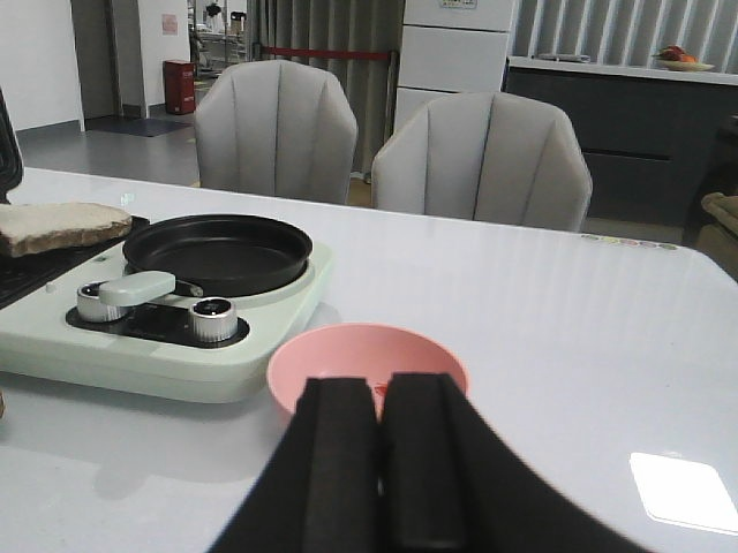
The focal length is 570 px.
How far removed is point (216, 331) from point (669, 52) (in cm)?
337.5

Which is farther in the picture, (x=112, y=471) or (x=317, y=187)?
(x=317, y=187)

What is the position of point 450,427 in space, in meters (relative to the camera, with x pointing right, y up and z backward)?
(0.014, -0.028, -0.095)

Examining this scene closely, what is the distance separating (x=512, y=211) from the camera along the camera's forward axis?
1285mm

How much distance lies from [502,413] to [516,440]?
32mm

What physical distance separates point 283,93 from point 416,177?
67.7 cm

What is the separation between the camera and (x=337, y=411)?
100mm

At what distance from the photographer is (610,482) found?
37.6cm

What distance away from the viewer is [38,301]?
427mm

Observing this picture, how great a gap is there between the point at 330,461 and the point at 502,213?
1261 millimetres

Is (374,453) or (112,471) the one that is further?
(112,471)

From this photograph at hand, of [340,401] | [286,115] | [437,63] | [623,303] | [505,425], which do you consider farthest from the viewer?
[437,63]

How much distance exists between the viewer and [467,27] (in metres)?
2.969

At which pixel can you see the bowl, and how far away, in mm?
(345, 357), 421 mm

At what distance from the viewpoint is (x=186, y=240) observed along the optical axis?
561 mm

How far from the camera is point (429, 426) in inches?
3.83

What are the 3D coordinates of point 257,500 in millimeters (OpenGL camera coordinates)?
(-14, -31, -76)

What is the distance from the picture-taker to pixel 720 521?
35.0cm
